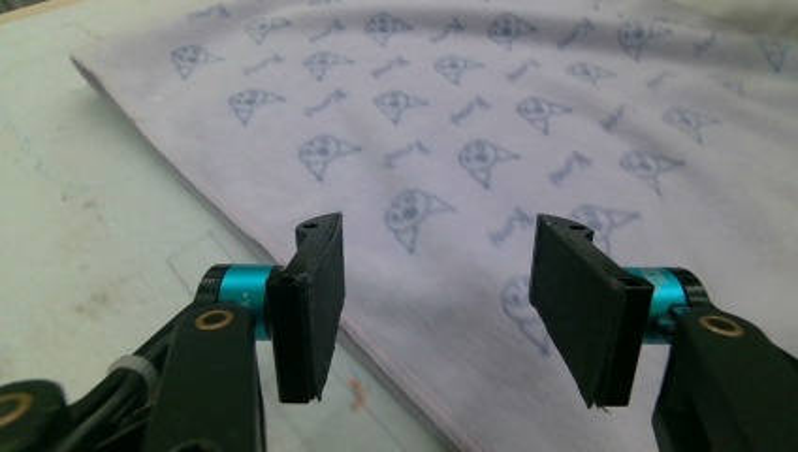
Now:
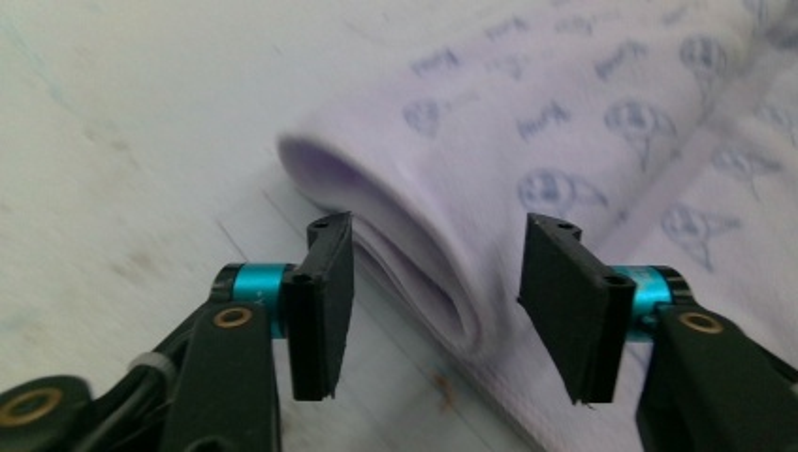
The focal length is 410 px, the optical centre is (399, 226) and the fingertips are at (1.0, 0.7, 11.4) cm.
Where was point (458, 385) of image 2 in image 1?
[371, 386]
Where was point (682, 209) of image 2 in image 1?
[588, 211]
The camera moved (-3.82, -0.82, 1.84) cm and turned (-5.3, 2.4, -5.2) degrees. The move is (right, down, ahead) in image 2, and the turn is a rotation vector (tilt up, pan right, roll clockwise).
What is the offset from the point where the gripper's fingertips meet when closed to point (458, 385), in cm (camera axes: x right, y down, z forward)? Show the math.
Same point in image 1: (371, 386)
Lens distortion: small
With the camera's turn undone = (371, 386) rotated by (5.3, -2.4, 5.2) degrees = (342, 341)
Disparity in x = 342 − 458 = -116 px
Pixels from centre = 342 − 399 = -57 px
Depth = (focal length × move right − pixels from centre × move ahead) / disparity = (410 × (-3.82) − (-57) × 1.84) / (-116) = (-1566.2 − (-104.88)) / (-116) = -1461.32 / (-116) = 12.6 cm
Right of the camera = (x − centre x) × depth / focal length = (458 − 399) × 12.6 / 410 = 1.8 cm
Down from the camera = (y − centre y) × depth / focal length = (385 − 226) × 12.6 / 410 = 4.9 cm
Offset = (right, down, depth) − fingertips = (1.8, 4.9, 12.6) − (1.0, 0.7, 11.4) = (0.8, 4.2, 1.2) cm
If I closed now, would that point be between the fingertips? no
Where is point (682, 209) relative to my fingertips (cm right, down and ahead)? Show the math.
Same point in image 1: (588, 211)
Lens distortion: small
With the camera's turn undone = (588, 211) rotated by (5.3, -2.4, 5.2) degrees = (571, 190)
Disparity in x = 571 − 682 = -111 px
Pixels from centre = 571 − 399 = 172 px
Depth = (focal length × move right − pixels from centre × move ahead) / disparity = (410 × (-3.82) − 172 × 1.84) / (-111) = (-1566.2 − 316.48) / (-111) = -1882.68 / (-111) = 17.0 cm
Right of the camera ≈ 11.9 cm
Down from the camera ≈ -0.7 cm
Offset = (right, down, depth) − fingertips = (11.9, -0.7, 17.0) − (1.0, 0.7, 11.4) = (10.9, -1.4, 5.6) cm
If I closed now, would that point be between the fingertips? no
